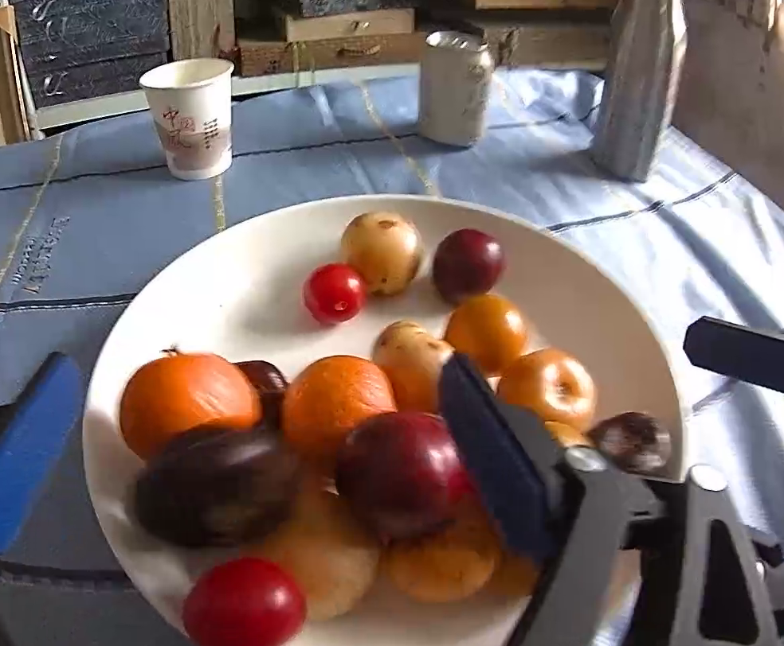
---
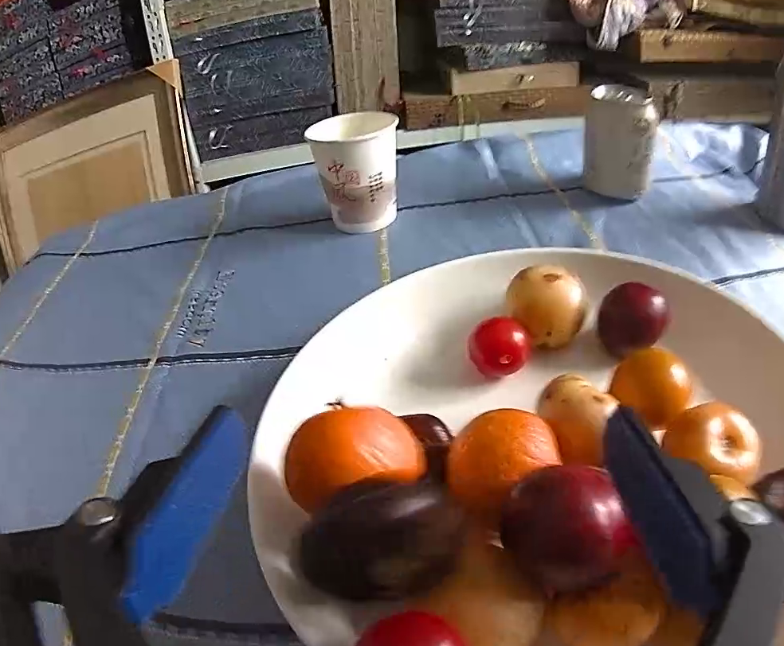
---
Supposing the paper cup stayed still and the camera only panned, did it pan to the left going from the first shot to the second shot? Yes
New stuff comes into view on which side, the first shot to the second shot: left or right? Left
